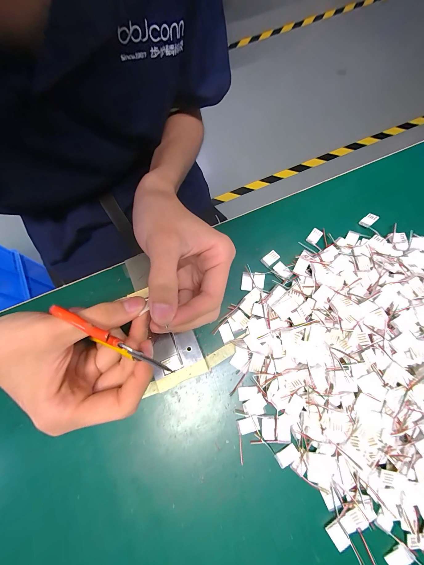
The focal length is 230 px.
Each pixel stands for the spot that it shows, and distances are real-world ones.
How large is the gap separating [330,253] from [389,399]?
0.142 m

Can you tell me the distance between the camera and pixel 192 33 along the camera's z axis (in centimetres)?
24.9

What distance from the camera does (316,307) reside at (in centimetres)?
22.8

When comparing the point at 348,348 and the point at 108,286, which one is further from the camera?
the point at 108,286

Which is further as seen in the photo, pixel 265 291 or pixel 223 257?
pixel 265 291

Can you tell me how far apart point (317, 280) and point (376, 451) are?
0.154 m

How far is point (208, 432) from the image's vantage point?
21.6 cm

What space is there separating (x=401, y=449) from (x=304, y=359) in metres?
0.102

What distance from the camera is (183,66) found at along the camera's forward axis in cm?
26.6

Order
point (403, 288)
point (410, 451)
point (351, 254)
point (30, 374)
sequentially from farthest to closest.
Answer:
point (351, 254) → point (403, 288) → point (410, 451) → point (30, 374)

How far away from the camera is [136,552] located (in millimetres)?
192

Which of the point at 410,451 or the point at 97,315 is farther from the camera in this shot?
the point at 410,451

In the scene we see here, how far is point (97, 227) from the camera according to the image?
37.3 centimetres

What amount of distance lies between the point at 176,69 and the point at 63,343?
30.5 cm

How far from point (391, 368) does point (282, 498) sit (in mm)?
147

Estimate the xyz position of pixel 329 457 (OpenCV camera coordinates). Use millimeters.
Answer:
(101, 151, 202)

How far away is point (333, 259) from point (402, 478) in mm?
195

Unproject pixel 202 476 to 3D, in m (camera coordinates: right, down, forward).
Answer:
(-0.008, 0.171, 0.207)

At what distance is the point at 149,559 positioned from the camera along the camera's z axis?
19.0 centimetres

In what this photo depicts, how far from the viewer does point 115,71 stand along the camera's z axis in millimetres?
227

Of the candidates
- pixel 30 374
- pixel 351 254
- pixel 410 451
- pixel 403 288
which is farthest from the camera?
pixel 351 254

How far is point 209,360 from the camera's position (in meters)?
0.233

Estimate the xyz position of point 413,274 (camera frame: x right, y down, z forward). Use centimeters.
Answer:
(20.1, -0.8, 23.4)
